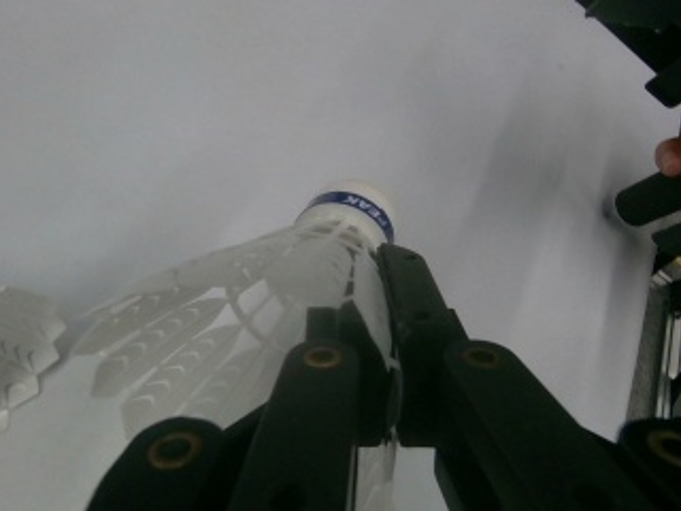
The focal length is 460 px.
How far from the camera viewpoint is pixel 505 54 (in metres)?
0.31

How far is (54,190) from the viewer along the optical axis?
0.17 metres

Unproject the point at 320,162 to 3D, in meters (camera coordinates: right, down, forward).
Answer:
(-0.010, -0.044, 0.219)

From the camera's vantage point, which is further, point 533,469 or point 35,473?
point 35,473

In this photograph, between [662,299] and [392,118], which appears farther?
[662,299]

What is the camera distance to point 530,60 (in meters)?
0.32

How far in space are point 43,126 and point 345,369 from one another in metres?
0.17

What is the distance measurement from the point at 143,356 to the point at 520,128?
0.809 ft

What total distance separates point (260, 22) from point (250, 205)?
0.11 meters

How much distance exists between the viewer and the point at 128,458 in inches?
2.17

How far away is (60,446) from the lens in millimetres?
142

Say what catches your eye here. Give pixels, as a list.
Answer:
- shuttlecock [305, 265]

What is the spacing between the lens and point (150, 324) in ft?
0.53

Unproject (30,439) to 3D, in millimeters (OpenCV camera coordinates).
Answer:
(-96, 57, 139)

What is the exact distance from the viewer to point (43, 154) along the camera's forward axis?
17.0cm

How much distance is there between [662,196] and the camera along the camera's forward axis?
25.1 cm

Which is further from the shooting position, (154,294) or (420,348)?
(154,294)

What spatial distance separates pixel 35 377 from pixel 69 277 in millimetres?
35
